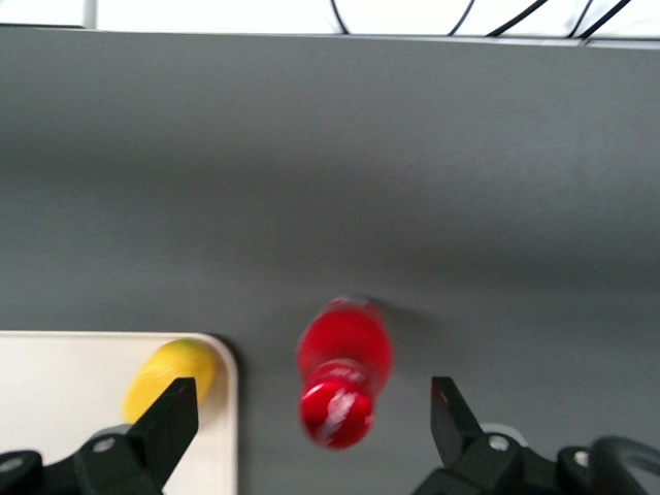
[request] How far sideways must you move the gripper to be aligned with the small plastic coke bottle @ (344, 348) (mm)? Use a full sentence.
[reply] The side offset from the fingertips to the small plastic coke bottle @ (344, 348) works out to 14 millimeters to the right.
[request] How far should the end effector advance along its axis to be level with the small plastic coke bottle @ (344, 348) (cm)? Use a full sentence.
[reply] The along-axis distance from the fingertips to the small plastic coke bottle @ (344, 348) works out to 3.4 centimeters.
